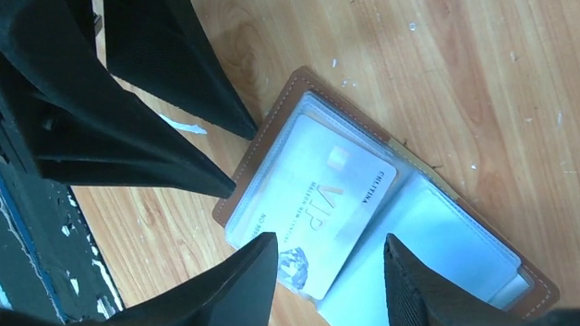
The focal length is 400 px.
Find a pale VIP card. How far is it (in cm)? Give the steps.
Pixel: (328, 183)
Edge pixels: (266, 182), (358, 236)
Size in pixels = √((358 - 266)² + (236 - 182)²) = 107 px
True size ≈ 5.5 cm
Distance = focal length × true size / size in pixels = 400 × 5.5 / 107 = 20.6 cm
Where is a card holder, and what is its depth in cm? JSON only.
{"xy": [420, 212], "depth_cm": 18.4}
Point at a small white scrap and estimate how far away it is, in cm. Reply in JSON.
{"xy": [195, 129], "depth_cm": 22.8}
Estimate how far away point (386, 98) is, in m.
0.189
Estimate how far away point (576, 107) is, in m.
0.164
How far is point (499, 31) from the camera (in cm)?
16.7
